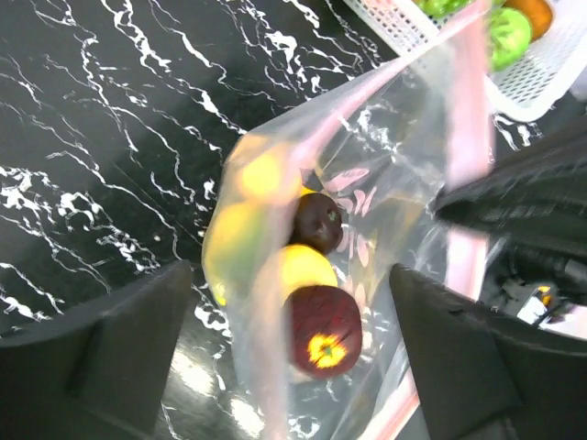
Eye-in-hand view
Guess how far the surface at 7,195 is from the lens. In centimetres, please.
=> 37.7 cm
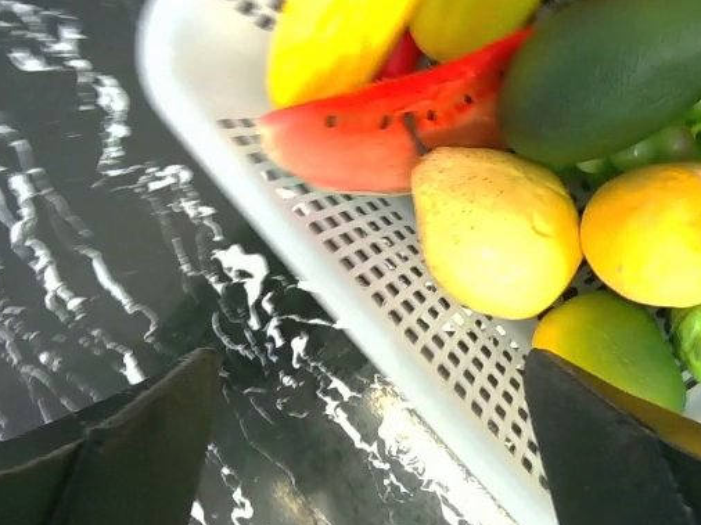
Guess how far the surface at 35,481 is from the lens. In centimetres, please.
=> 7.1 cm
